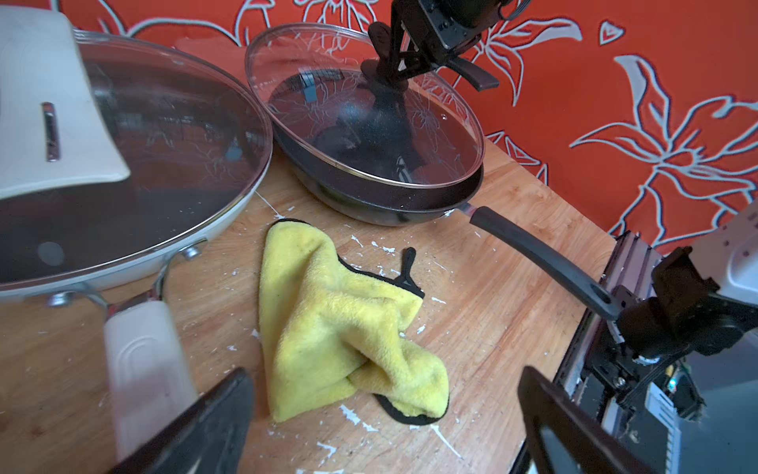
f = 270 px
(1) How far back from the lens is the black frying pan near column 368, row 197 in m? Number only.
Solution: 0.284
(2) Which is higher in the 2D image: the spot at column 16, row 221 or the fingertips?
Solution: the spot at column 16, row 221
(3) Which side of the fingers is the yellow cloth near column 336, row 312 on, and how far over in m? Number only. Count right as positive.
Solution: -0.035
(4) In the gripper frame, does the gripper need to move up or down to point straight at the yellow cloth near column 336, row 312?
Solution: down
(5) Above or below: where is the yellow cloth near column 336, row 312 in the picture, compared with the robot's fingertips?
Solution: above
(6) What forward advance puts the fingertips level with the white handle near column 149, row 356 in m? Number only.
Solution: 0.033
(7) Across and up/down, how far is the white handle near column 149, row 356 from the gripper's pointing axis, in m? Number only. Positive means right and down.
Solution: [-0.122, 0.030]
